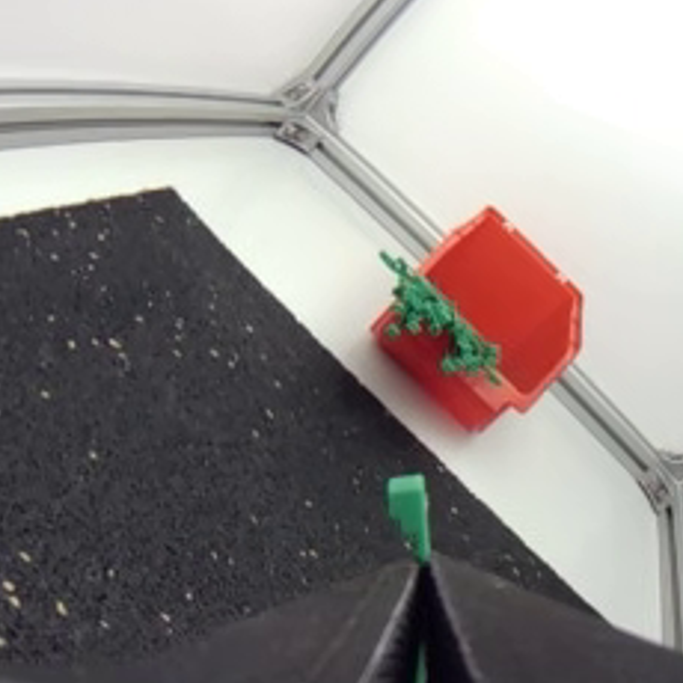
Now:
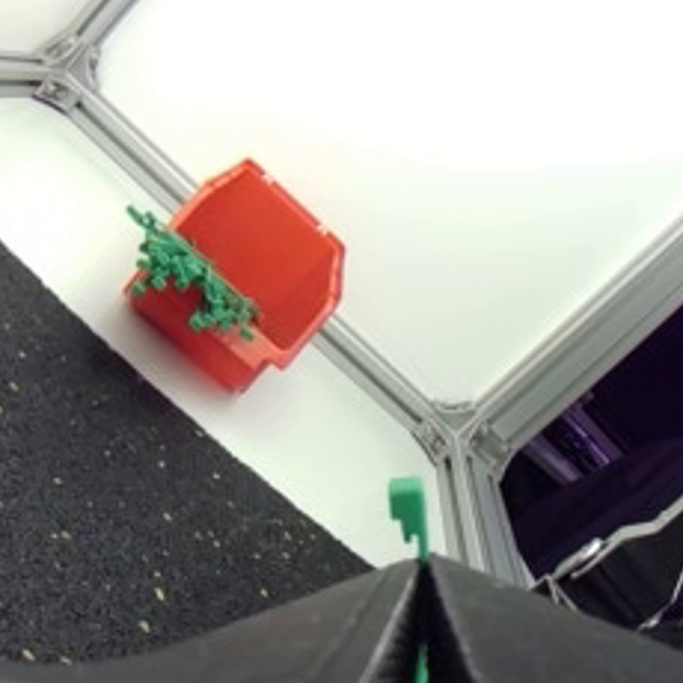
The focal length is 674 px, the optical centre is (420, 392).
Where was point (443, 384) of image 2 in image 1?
[671, 435]
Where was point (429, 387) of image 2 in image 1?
[657, 437]
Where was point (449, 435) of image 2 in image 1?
[673, 484]
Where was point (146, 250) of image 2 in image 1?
[400, 295]
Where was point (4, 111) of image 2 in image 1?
[248, 151]
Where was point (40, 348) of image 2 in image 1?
[294, 380]
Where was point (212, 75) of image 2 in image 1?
[450, 123]
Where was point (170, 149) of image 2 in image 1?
[413, 195]
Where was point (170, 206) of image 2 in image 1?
[416, 251]
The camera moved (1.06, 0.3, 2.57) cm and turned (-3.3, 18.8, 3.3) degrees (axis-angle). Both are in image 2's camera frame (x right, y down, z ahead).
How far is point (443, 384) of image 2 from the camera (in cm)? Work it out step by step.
Match in image 1: (671, 435)
Lens distortion: too large to triangulate
Estimated depth ≈ 87.7 cm
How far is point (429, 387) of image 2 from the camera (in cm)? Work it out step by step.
Match in image 1: (657, 437)
Lens distortion: too large to triangulate
Estimated depth ≈ 87.7 cm
